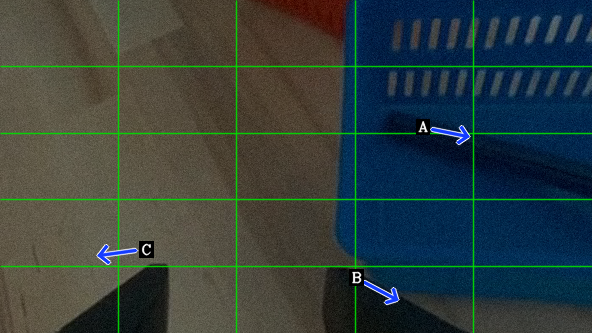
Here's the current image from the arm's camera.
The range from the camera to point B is 91 millimetres.
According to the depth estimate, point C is 229 millimetres from the camera.
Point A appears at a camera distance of 235 millimetres.
